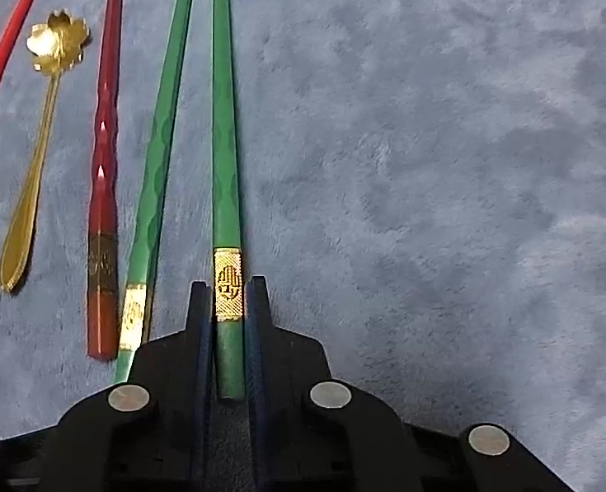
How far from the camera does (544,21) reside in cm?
18.0

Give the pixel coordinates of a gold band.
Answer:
(230, 285)

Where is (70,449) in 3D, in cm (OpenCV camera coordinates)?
(-3.1, 3.0, 6.3)

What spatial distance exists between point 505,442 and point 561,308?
84 mm

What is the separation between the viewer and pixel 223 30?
0.18m

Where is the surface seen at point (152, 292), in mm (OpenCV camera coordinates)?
(-45, 15, 149)

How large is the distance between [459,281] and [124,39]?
0.16 m

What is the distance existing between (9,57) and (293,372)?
0.19m

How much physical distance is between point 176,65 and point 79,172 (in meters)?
0.06

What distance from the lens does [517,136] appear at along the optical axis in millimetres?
162

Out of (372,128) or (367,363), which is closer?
(367,363)

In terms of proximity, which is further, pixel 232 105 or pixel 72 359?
pixel 232 105

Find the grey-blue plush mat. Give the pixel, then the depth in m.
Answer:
[516,155], 0.159 m

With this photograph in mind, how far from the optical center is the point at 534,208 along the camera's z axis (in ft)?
0.50

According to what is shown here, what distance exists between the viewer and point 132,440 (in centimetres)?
7.2

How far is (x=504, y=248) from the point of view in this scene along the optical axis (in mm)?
149

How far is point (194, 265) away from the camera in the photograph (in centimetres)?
15.2

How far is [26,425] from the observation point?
0.442 feet

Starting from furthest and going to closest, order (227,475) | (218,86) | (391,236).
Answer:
(218,86), (391,236), (227,475)
